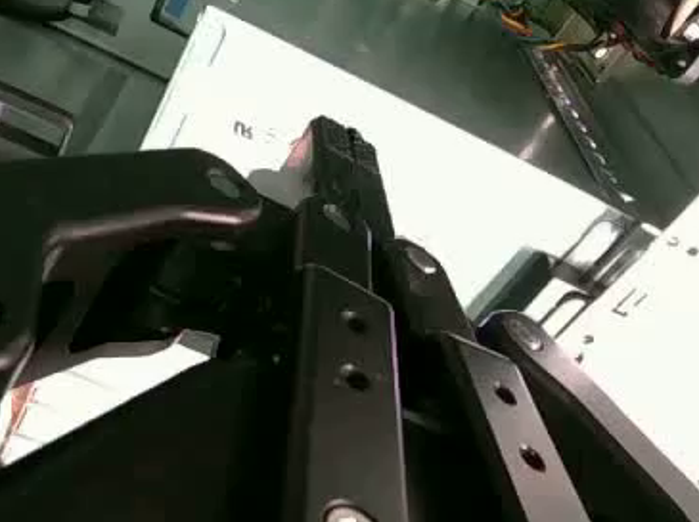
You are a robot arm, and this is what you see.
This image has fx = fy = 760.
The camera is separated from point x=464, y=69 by 25.8 centimetres.
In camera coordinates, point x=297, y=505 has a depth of 6.5 centimetres.
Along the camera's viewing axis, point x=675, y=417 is 51.5 centimetres out.
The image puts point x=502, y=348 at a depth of 12.0 centimetres.
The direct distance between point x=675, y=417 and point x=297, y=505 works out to 50.5 centimetres.
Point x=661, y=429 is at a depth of 52.3 centimetres.
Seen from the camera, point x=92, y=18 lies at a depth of 33.7 centimetres.
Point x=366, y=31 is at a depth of 23.5 centimetres.
